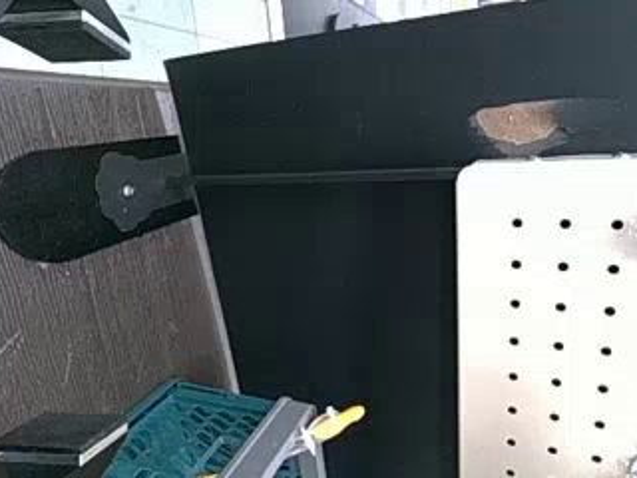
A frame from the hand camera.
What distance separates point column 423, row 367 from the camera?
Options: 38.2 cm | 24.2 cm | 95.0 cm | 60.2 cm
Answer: 38.2 cm
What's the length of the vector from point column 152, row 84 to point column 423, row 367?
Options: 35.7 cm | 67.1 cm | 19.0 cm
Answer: 35.7 cm
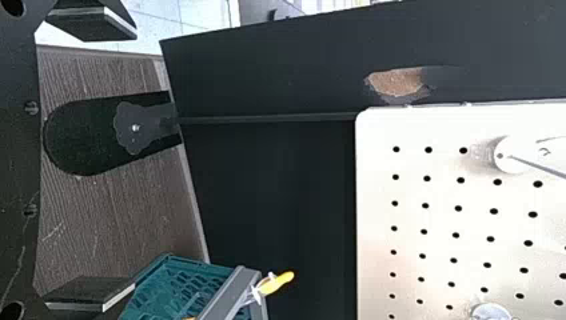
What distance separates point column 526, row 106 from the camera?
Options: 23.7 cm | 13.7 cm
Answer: 23.7 cm
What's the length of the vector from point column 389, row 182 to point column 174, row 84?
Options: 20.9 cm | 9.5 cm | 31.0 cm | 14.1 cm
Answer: 31.0 cm
